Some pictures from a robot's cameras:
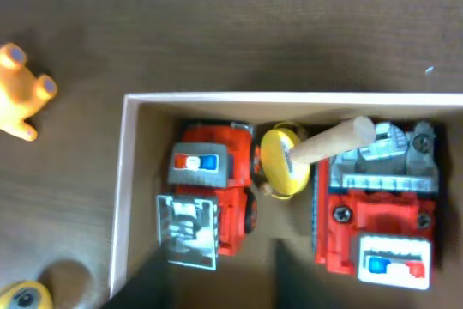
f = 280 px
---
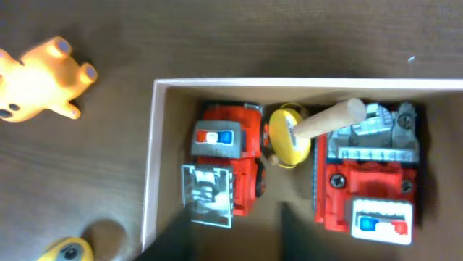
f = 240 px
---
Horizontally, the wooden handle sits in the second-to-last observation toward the right.
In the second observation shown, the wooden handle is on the right.
